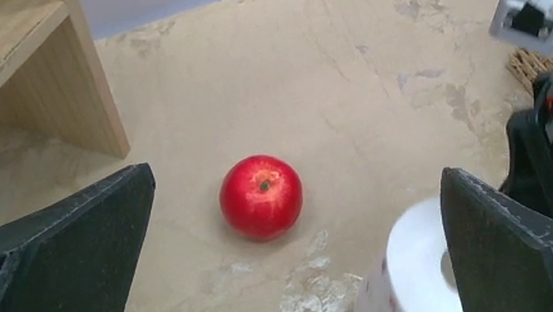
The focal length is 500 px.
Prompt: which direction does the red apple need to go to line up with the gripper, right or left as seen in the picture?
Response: right

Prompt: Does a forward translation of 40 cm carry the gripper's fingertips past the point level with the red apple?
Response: yes

